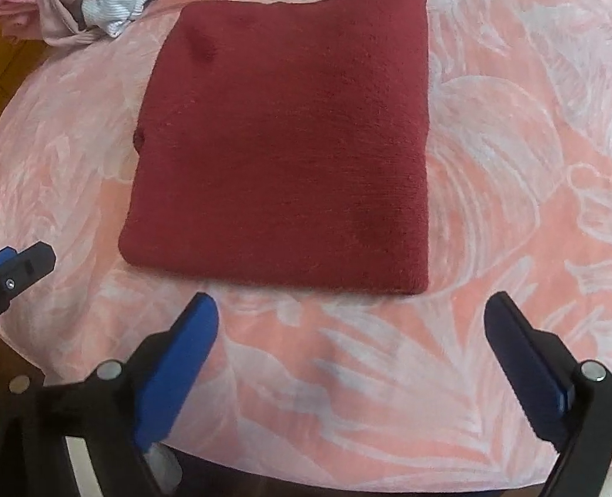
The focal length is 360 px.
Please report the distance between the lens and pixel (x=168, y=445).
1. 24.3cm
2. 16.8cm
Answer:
1.
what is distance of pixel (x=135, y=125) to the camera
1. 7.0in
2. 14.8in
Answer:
2.
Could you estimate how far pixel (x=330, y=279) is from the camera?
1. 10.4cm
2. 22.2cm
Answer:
2.
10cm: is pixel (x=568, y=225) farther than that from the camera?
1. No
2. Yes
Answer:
2.
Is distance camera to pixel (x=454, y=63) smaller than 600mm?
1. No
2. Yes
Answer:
2.
